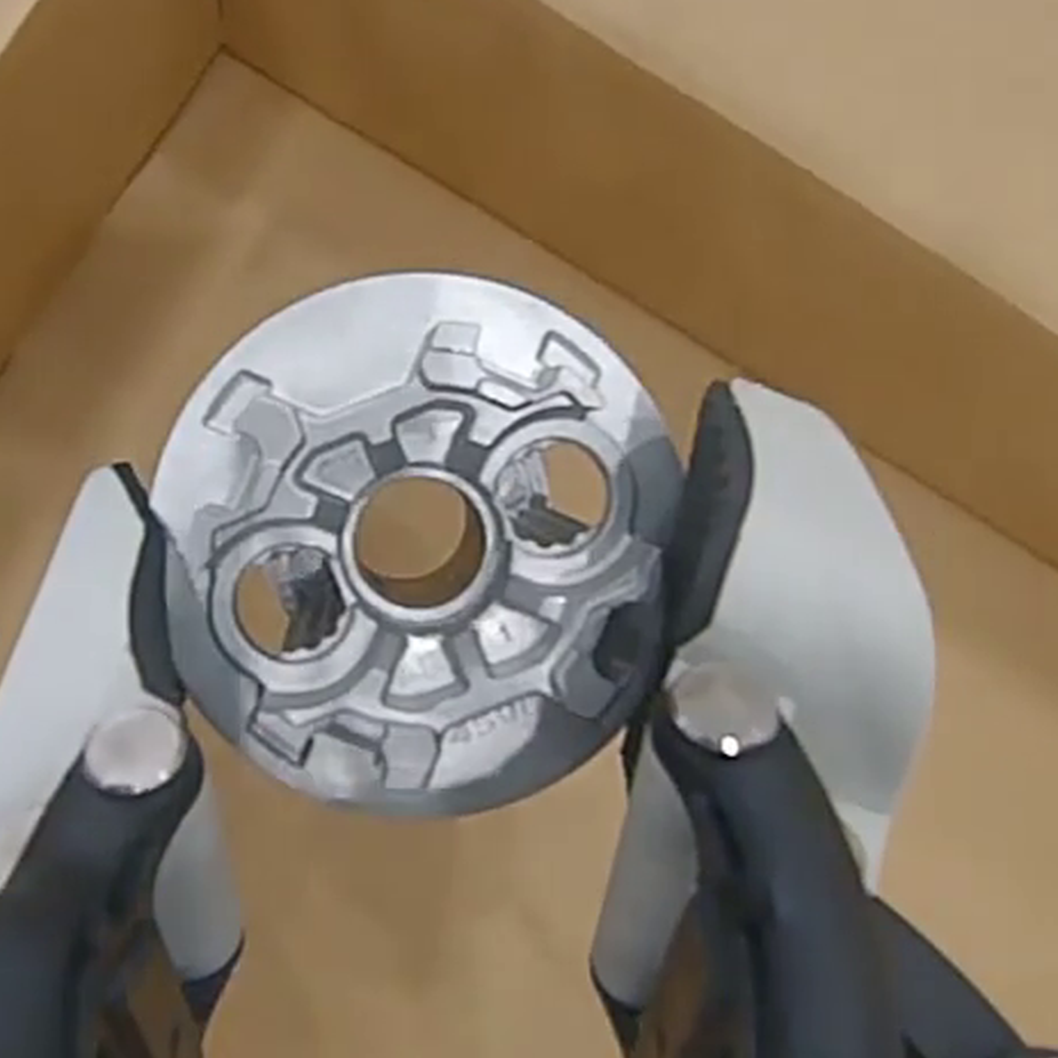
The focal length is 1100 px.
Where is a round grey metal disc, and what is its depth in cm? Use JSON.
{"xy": [469, 686], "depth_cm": 11.5}
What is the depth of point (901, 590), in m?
0.097
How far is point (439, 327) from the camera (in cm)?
11.8
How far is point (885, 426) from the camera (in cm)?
20.9
